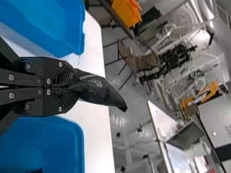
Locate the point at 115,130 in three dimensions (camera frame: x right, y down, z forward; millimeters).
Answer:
(-1, 543, 1957)

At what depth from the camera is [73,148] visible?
0.29 metres

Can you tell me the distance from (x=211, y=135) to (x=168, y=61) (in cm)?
555.5

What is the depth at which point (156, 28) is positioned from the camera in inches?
200.45

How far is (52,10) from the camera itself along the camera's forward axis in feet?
1.85

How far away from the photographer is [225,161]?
20.744 ft

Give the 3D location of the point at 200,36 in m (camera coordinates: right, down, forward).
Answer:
(2.531, -1.489, 4.415)

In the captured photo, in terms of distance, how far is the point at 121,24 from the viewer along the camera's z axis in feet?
4.87

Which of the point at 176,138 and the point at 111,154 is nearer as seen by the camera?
the point at 111,154

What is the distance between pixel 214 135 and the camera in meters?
6.71

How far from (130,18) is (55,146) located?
1.46 meters

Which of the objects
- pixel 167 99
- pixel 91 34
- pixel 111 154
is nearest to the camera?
pixel 111 154

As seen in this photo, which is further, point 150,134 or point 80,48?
point 150,134

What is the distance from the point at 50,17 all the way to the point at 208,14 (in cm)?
587.8

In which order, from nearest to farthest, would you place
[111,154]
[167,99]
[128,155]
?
[111,154] < [128,155] < [167,99]

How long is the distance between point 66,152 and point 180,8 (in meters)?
5.71

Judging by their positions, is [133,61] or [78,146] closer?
[78,146]

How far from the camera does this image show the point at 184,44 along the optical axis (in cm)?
306.0

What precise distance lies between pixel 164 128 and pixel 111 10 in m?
1.08

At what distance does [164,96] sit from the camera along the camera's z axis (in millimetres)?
4516

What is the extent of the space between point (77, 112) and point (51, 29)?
0.942ft

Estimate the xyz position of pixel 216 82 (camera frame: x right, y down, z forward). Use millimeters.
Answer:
(3745, -147, 5469)

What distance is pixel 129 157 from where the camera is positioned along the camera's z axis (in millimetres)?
1136
